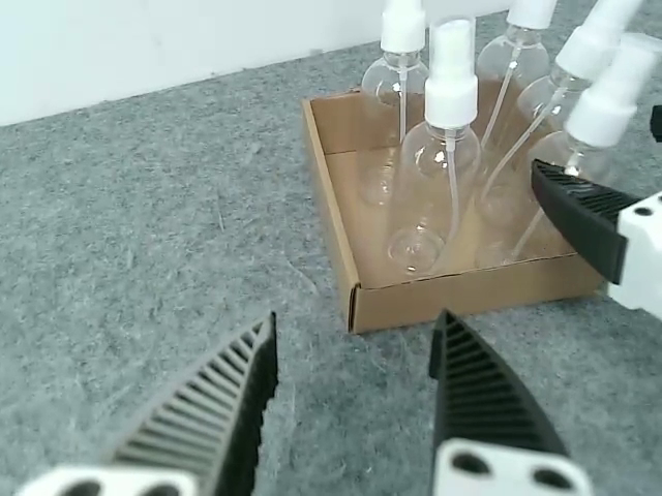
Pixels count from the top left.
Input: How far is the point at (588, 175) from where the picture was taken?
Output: roughly 21.7 centimetres
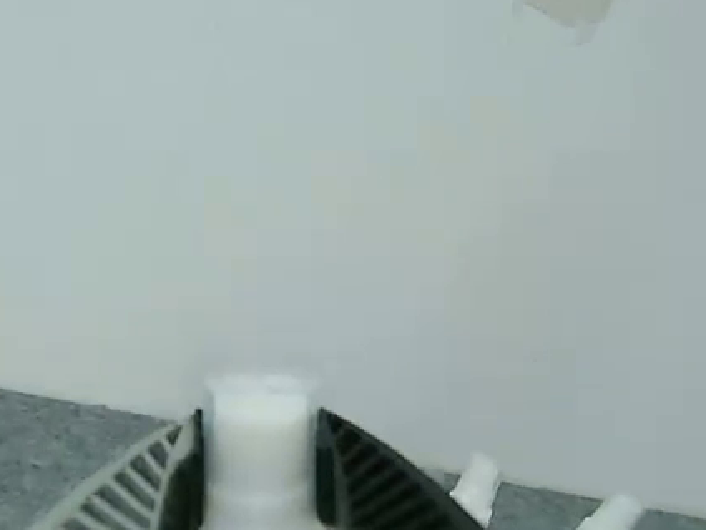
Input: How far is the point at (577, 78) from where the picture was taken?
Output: roughly 48.8 centimetres
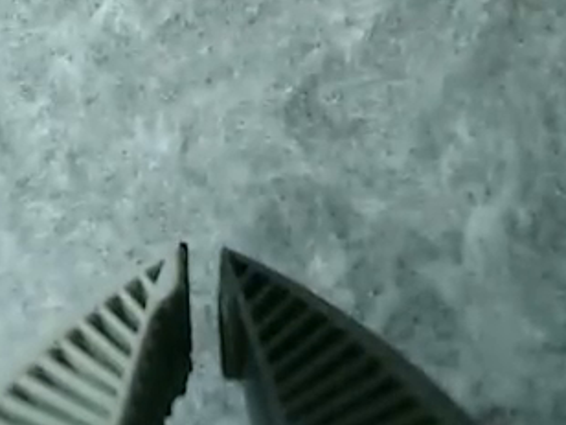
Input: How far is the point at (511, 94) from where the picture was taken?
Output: roughly 16.2 centimetres
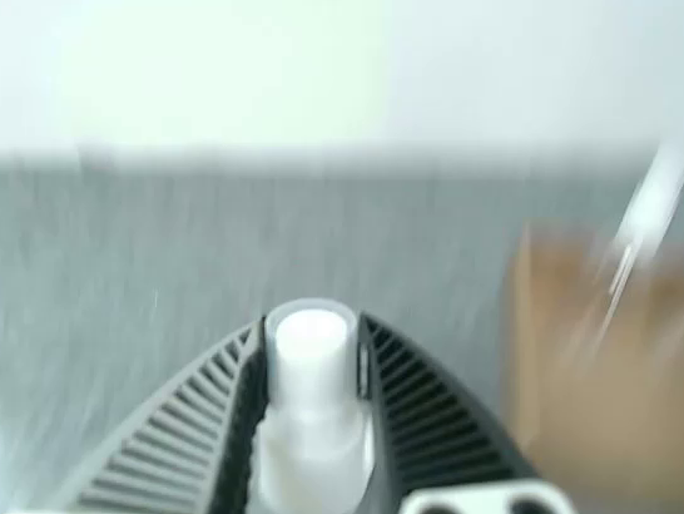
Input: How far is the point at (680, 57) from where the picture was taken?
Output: roughly 46.2 centimetres
